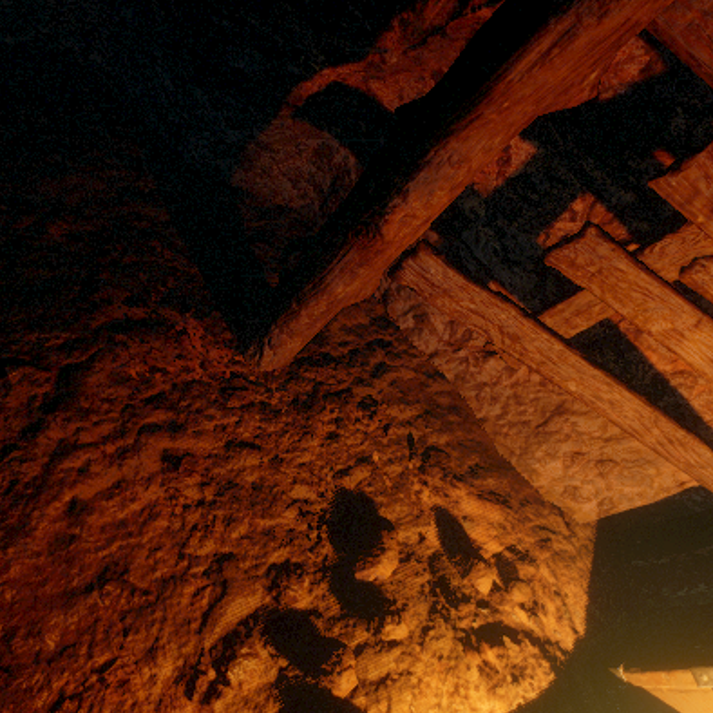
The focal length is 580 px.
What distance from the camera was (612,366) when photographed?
11.9 feet

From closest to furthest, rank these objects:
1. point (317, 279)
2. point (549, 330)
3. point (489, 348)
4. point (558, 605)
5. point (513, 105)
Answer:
point (513, 105) → point (317, 279) → point (549, 330) → point (489, 348) → point (558, 605)

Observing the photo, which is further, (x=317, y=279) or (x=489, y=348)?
(x=489, y=348)

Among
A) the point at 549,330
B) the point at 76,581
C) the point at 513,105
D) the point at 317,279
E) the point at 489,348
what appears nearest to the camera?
the point at 513,105

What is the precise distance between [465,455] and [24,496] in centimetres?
266

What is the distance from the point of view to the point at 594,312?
2953mm

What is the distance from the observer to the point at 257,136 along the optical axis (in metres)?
3.43

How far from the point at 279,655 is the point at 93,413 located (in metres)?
1.42

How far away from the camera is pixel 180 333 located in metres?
3.05

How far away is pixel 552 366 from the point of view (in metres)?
3.19

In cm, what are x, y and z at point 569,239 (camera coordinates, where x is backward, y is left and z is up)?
(-264, -88, 48)

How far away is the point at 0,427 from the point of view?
224 cm

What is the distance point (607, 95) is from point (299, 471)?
2.29 metres

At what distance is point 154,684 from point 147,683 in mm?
37

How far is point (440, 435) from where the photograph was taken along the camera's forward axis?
3845 millimetres

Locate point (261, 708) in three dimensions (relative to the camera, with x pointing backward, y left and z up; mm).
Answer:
(-2420, 423, -1566)

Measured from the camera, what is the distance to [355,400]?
3.57 metres

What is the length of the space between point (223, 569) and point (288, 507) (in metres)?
0.50

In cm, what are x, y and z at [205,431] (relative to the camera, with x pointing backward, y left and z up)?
(-292, 79, -40)

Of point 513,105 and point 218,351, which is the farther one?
point 218,351

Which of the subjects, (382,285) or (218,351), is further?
(382,285)

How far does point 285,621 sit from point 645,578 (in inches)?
111

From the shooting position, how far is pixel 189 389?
9.63 ft
